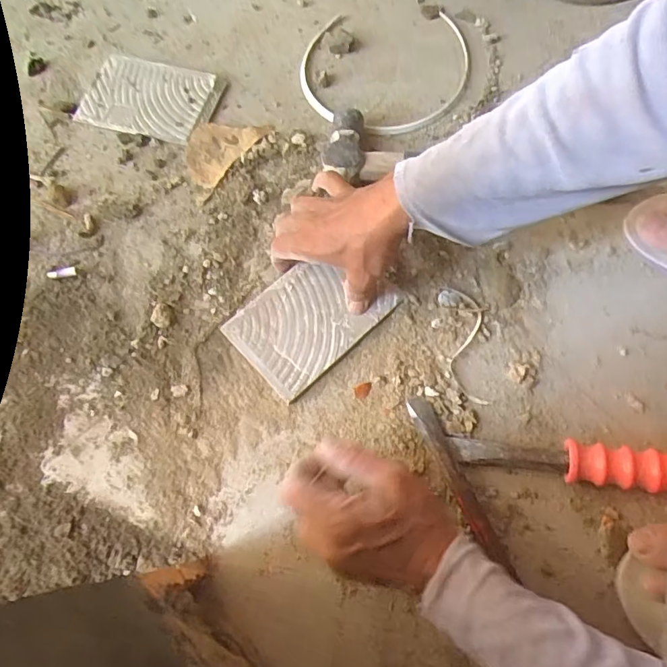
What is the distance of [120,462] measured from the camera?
44.6cm

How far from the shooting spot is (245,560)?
0.415 metres

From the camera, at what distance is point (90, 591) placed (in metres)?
0.238

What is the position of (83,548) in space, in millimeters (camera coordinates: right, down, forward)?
(-204, 176, 417)

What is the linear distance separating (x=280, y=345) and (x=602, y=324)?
0.299 metres

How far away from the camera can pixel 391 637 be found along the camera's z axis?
39.3 centimetres

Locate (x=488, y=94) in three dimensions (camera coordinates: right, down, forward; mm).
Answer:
(172, -266, 568)

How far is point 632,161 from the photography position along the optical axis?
30.1cm

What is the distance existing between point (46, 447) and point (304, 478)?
260 mm

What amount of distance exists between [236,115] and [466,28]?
293 millimetres

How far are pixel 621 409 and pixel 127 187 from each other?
0.526 meters

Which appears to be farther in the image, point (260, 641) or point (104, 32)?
point (104, 32)

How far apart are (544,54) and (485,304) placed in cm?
33.3

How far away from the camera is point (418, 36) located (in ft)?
1.965

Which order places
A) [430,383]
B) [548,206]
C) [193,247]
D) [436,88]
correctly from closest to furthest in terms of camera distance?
[548,206], [430,383], [193,247], [436,88]

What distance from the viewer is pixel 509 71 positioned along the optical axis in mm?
579

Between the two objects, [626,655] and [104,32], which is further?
[104,32]

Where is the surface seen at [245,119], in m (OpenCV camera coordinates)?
(-0.096, -0.235, 0.560)

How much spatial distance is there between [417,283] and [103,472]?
33.1 cm

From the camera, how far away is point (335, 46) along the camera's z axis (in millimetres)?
584

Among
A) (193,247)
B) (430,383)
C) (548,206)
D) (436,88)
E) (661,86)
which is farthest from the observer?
(436,88)

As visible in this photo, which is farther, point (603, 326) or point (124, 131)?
point (124, 131)

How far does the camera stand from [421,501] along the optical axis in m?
0.342
